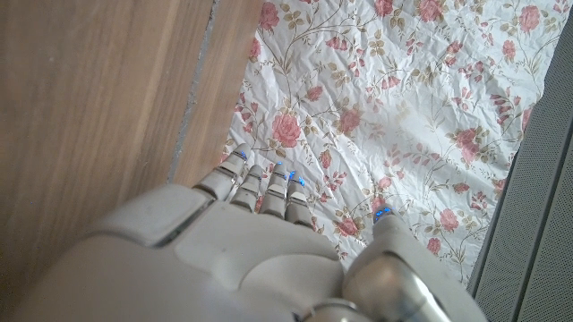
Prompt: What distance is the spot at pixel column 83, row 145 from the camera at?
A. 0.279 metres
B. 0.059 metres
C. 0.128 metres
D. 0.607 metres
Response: C.

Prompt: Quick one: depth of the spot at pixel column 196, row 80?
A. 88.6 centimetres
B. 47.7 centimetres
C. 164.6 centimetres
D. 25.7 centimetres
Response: D.

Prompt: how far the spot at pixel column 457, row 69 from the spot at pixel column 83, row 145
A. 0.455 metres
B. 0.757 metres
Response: B.

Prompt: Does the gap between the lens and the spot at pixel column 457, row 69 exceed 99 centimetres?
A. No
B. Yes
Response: A.

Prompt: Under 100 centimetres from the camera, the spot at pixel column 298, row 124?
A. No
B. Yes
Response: B.

